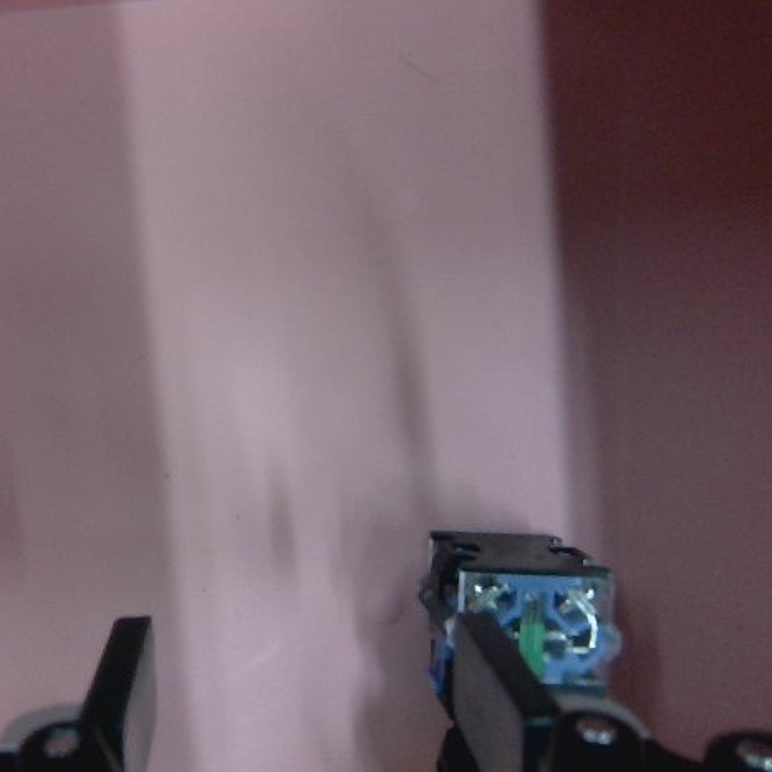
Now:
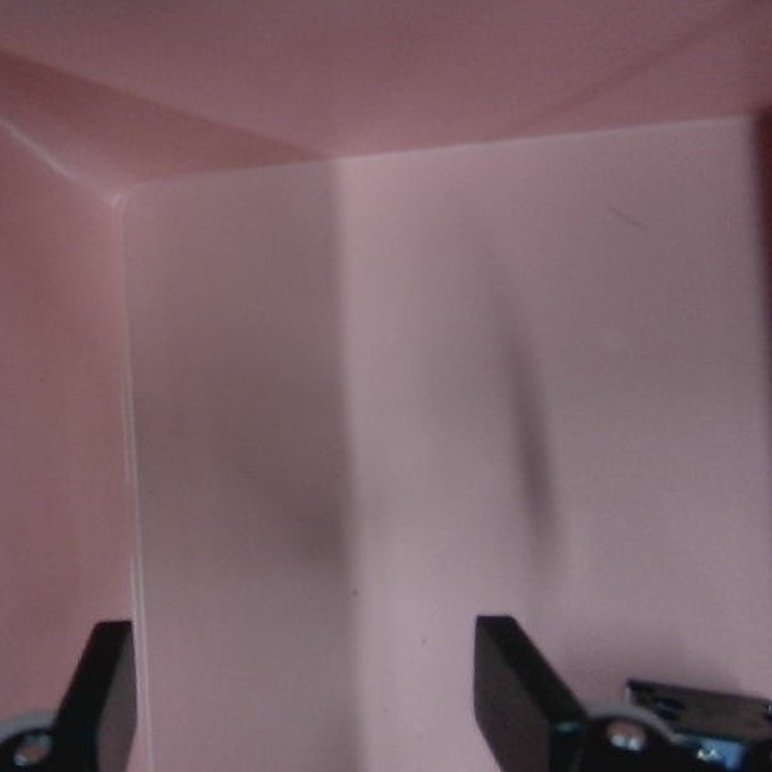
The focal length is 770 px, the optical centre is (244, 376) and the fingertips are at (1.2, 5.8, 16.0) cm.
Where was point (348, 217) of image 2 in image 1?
[137, 72]
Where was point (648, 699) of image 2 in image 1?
[448, 546]
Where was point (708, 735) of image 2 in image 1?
[501, 571]
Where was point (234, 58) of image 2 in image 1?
out of view
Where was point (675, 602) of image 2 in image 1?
[472, 453]
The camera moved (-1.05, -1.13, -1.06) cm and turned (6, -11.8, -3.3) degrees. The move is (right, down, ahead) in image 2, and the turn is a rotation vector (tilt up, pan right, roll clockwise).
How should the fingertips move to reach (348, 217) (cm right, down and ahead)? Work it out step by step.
Match in image 1: (137, 72)
Lens distortion: small
Corrected for the turn = (137, 72) rotated by (-6, 11.8, 3.3) degrees = (312, 162)
Parallax in y = 162 - 217 = -55 px
Pixels from centre = 162 - 376 = -214 px
Depth = (focal length × move down - pixels from centre × move ahead) / parallax = (770 × (-1.13) - (-214) × (-1.06)) / (-55) = (-870.1 - 226.84) / (-55) = -1096.94 / (-55) = 19.9 cm
Right of the camera = (x - centre x) × depth / focal length = (348 - 244) × 19.9 / 770 = 2.7 cm
Down from the camera = (y - centre y) × depth / focal length = (217 - 376) × 19.9 / 770 = -4.1 cm
From the fingertips = (right, down, depth) - fingertips = (2.7, -4.1, 19.9) - (1.2, 5.8, 16.0) = (1.5, -9.9, 3.9) cm
Would the fingertips close on that exact spot? no
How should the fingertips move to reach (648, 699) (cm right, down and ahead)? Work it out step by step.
Match in image 1: (448, 546)
Lens distortion: small, but the shift is too small to rely on once the turn is undone
Estimated depth ≈ 17.1 cm
Right of the camera = (x - centre x) × depth / focal length = (648 - 244) × 17.1 / 770 = 9.0 cm
Down from the camera = (y - centre y) × depth / focal length = (699 - 376) × 17.1 / 770 = 7.2 cm
From the fingertips = (right, down, depth) - fingertips = (9.0, 7.2, 17.1) - (1.2, 5.8, 16.0) = (7.8, 1.4, 1.1) cm
Would the fingertips close on that exact spot? no
